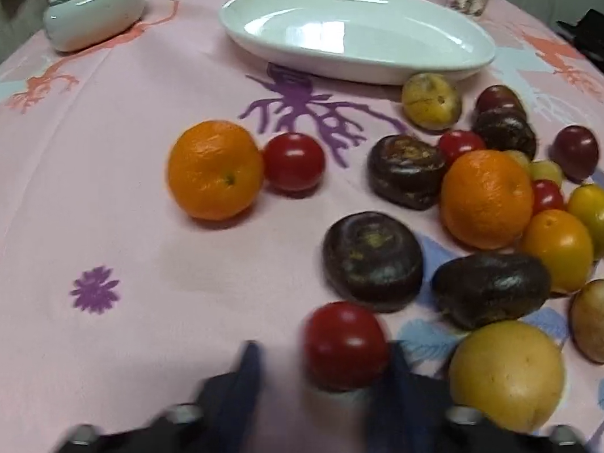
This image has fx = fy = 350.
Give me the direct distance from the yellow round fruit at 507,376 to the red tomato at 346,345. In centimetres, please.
Somewhere around 5.5 cm.
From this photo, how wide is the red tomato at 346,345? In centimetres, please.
That'd be about 2.9 cm.
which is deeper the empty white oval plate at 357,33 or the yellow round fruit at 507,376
The empty white oval plate is the more distant one.
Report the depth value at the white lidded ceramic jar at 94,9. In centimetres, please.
25.2 cm.
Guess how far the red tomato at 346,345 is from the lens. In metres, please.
Close to 0.108 m.
